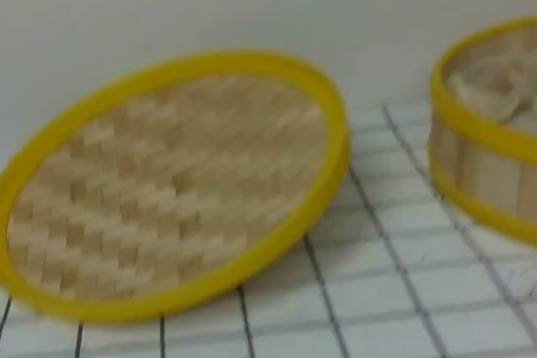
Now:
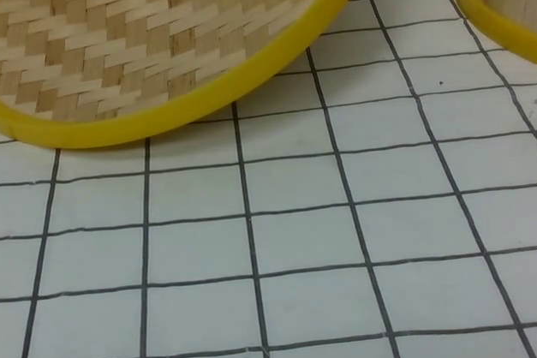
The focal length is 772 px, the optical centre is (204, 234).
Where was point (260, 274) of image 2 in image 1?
out of view
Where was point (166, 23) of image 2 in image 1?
[174, 210]
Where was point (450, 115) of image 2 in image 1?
[434, 285]
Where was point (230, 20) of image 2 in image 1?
[234, 206]
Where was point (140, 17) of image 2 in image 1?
[150, 204]
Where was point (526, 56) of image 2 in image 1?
[499, 230]
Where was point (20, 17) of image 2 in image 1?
[44, 204]
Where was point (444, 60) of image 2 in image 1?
[425, 235]
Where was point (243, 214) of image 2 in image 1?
out of view
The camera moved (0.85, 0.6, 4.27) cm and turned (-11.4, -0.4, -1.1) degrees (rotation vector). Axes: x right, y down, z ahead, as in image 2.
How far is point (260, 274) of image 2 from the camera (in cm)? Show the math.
Match in image 1: out of view, so can't triangulate
Estimated depth ≈ 32.7 cm
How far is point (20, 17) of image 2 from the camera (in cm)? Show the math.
Match in image 1: (44, 204)
Lens distortion: small
With the camera's turn undone = (44, 204) rotated by (11.4, 0.4, 1.1) degrees = (47, 44)
Shift in x = 47 − 20 = 27 px
Pixels from centre = 47 − 204 = -157 px
Depth = (focal length × move right − pixels from centre × move ahead) ÷ shift = (772 × 0.85 − (-157) × 4.27) ÷ 27 = (656.2 − (-670.39)) ÷ 27 = 1326.59 ÷ 27 = 49.1 cm
